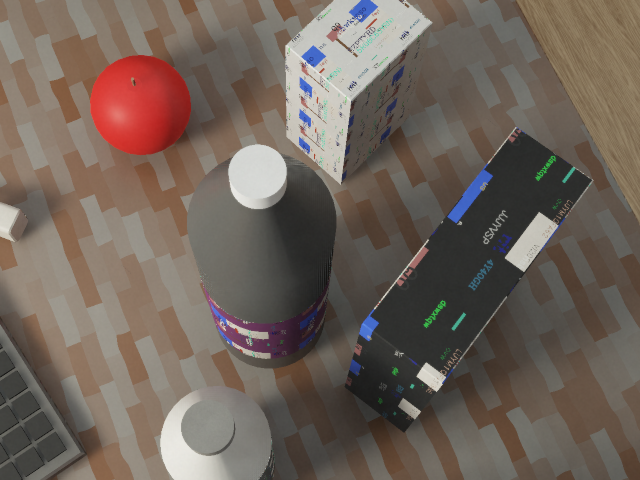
Are the camera and point [264, 327] separated by more than 30 cm?
A: Yes
B: No
-> A
Going by depth from the camera, is the bottle at [217, 437] the nearer one relative to the box at [353, 79]?
A: Yes
B: No
-> A
Work out how far point [324, 158] is from the camera's viewpoint.
A: 84.8 cm
B: 55.8 cm
-> A
How long would a straight line from the box at [353, 79] to the bottle at [217, 437] be?
A: 19.0 cm
B: 27.2 cm
C: 13.3 cm
-> B
